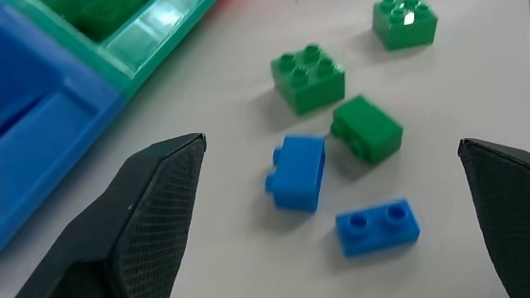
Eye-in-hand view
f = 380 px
**Question:** What's the biggest dimension of the blue block at pixel (374, 229)?
A: 5.0 centimeters
B: 2.1 centimeters
C: 3.2 centimeters
D: 7.7 centimeters
**Answer:** C

